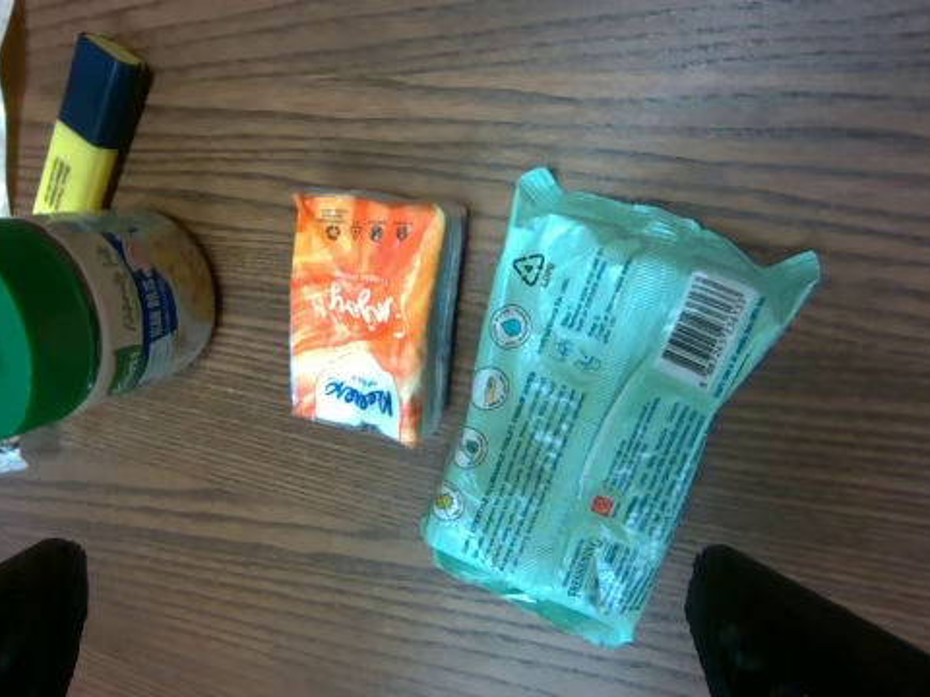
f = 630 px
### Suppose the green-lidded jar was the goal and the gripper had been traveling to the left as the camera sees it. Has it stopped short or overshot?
stopped short

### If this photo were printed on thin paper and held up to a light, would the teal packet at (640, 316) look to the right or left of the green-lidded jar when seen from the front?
right

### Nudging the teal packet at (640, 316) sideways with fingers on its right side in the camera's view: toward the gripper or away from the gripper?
toward the gripper

